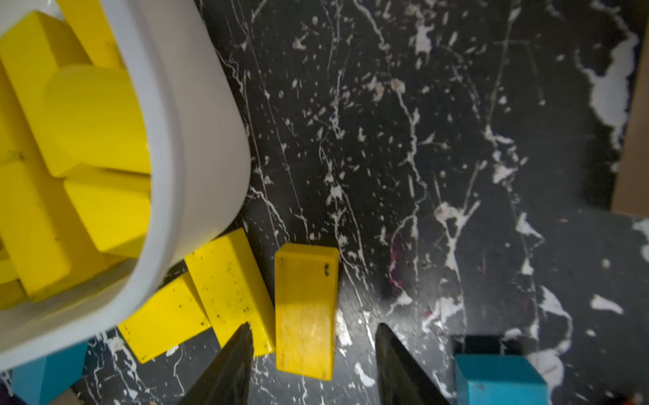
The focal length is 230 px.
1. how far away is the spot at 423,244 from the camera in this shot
4.1 inches
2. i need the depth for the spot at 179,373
5.9 inches
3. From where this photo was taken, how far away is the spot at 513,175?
3.7 inches
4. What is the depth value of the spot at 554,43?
3.3 inches
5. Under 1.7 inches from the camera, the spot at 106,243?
Nope
